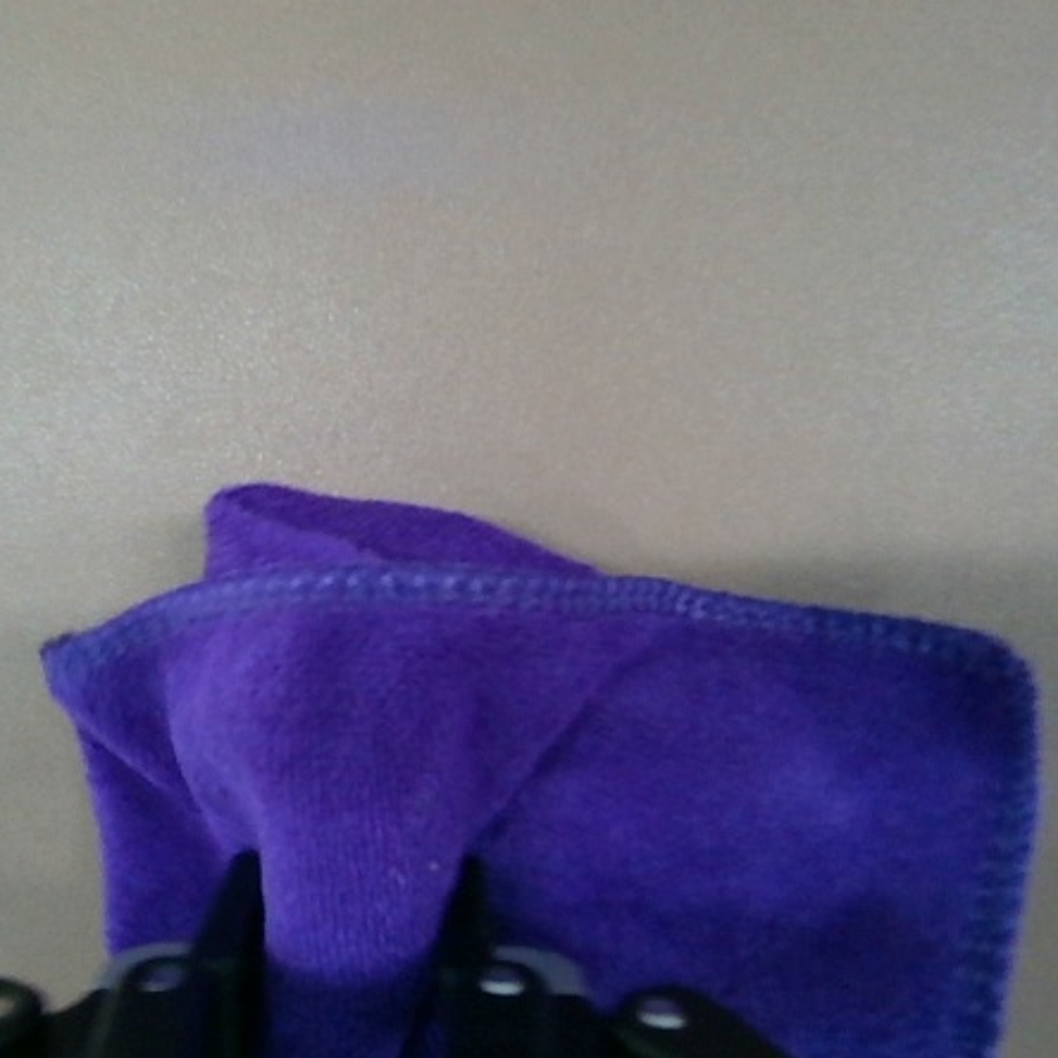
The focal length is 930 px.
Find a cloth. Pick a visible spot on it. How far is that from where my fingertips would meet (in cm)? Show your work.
Where the fingertips would meet: at (359, 911), depth ≈ 16.4 cm
Cloth: at (756, 804), depth ≈ 14.5 cm
Ahead = object depth − fingertip depth = 14.5 − 16.4 = -1.9 cm
Right of the fingertips ≈ 6.4 cm
Down from the fingertips ≈ -2.4 cm
Total distance = √(ahead² + right² + down²) = √((-1.9)² + 6.4² + (-2.4)²) = 7.1 cm
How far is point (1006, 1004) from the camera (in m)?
0.15
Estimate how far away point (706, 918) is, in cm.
14.6
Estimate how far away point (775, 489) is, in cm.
15.3
